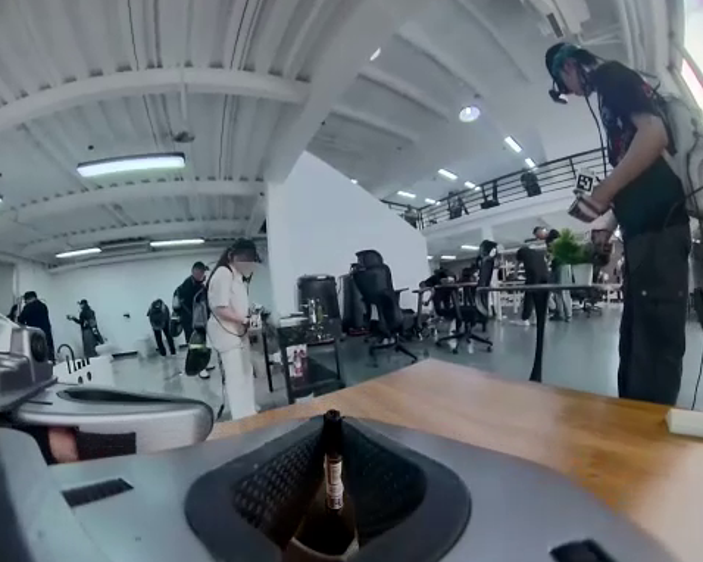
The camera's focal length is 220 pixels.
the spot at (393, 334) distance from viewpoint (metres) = 2.005
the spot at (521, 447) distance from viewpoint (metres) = 0.278
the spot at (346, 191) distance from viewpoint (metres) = 4.147
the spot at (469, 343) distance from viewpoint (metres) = 2.401
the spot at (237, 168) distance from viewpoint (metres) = 2.634
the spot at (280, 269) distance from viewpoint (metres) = 2.873
